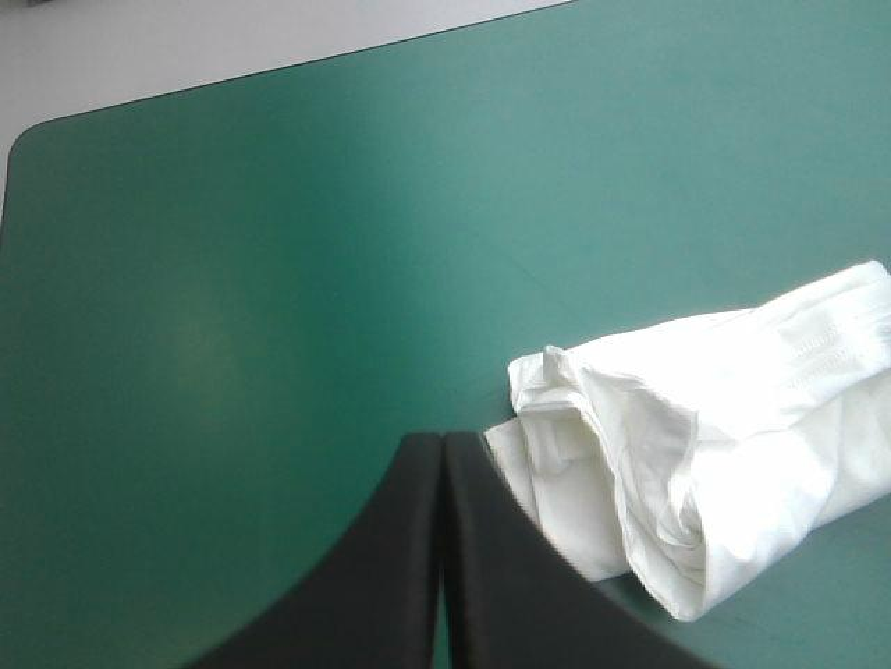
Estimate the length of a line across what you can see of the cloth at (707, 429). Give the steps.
True size ≈ 16.0 cm
Endpoints: (678, 319), (747, 582)
Apparent size = √((747 − 678)² + (582 − 319)²) = 272 px
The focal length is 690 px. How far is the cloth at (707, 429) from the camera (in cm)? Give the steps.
Depth = focal length × true size / apparent size = 690 × 16.0 / 272 = 40.6 cm
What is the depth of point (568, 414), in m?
0.428
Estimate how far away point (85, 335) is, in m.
0.508
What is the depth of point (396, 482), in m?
0.096
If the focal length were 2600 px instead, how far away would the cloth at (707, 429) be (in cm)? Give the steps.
Depth = focal length × true size / apparent size = 2600 × 16.0 / 272 = 152.9 cm
